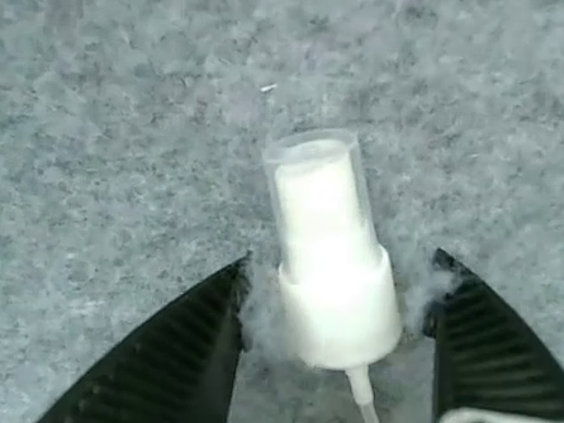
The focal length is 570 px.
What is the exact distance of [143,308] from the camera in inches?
5.70

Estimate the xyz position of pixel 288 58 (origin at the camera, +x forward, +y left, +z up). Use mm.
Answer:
(118, -1, 32)

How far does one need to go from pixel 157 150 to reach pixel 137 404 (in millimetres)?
57

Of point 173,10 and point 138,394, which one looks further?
point 173,10

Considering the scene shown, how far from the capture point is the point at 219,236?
0.136 metres

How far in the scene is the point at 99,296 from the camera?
0.144m

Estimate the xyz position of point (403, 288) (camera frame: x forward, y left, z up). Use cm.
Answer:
(13.8, -2.9, -1.8)

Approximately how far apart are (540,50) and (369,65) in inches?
1.34

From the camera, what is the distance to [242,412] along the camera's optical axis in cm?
15.6

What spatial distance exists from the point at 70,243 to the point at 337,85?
0.243ft

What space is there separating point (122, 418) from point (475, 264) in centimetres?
8.5

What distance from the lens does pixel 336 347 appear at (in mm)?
117

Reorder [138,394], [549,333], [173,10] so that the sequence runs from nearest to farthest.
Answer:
[138,394], [173,10], [549,333]

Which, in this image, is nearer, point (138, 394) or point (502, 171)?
point (138, 394)

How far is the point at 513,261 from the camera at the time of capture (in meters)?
0.133

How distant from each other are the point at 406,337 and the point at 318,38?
0.076 meters

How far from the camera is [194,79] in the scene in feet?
0.398

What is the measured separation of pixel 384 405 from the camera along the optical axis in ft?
0.499

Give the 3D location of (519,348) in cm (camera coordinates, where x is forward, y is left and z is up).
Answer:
(9.8, -4.0, -2.3)

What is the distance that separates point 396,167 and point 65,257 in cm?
8.2

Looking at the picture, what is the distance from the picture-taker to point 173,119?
0.411ft

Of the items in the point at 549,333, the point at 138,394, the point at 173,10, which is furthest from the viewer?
the point at 549,333
